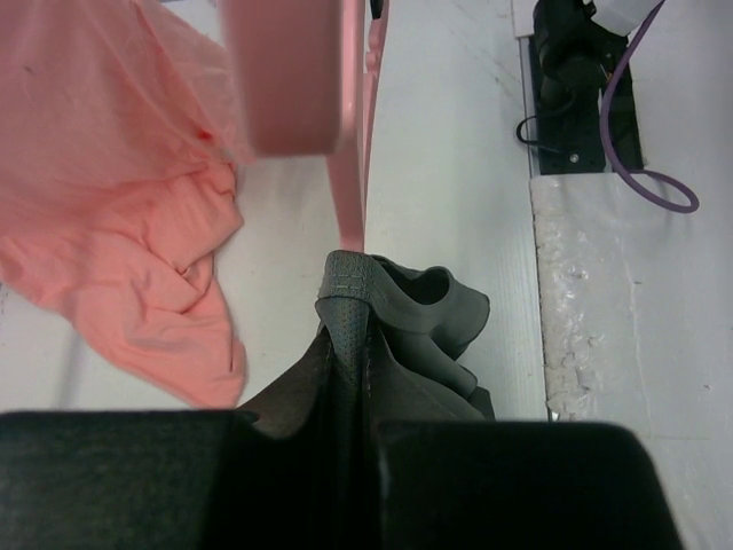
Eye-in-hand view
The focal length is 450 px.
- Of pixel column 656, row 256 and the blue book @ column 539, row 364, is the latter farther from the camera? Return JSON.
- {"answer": null}
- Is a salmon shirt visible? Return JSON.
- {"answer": true}
